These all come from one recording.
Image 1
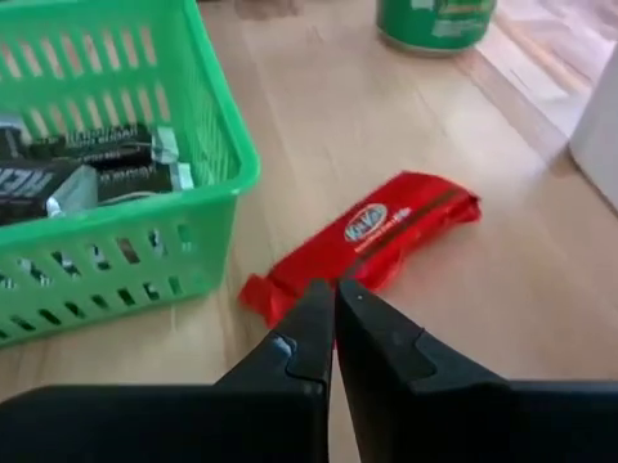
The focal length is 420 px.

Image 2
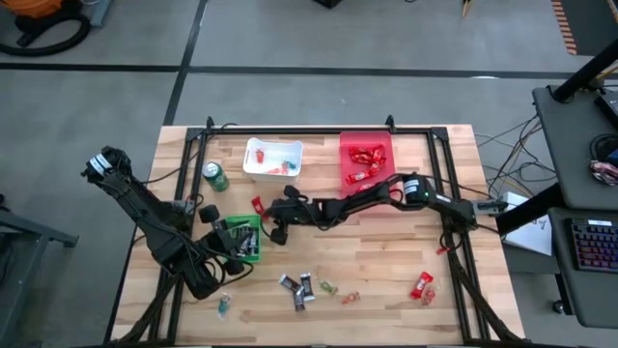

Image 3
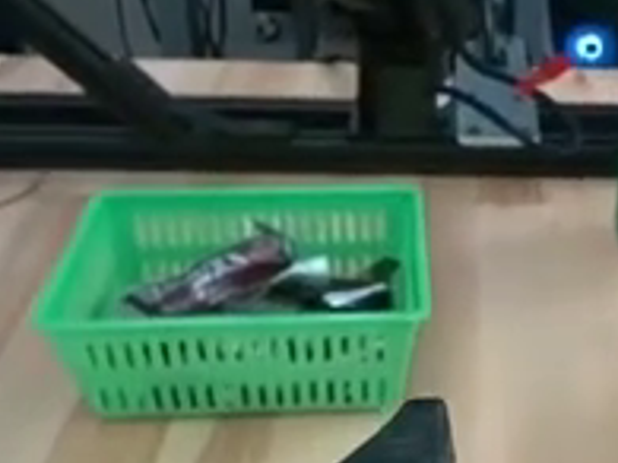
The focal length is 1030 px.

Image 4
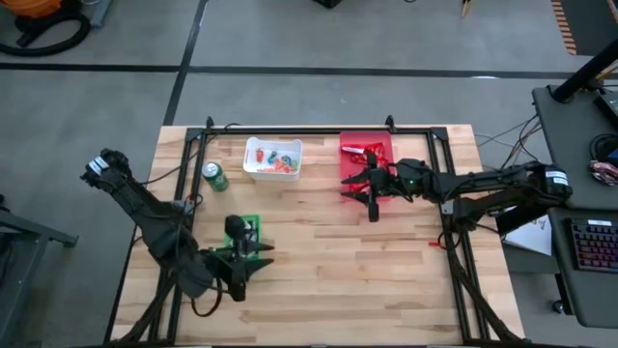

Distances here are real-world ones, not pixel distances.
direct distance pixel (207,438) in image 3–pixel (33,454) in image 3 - 3 inches
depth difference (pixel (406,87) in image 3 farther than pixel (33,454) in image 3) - 7 inches
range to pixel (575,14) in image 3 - 86 inches
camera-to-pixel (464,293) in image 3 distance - 20 inches
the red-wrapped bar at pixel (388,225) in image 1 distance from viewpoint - 5 inches
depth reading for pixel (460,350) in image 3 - 19 inches
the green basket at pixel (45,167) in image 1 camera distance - 5 inches
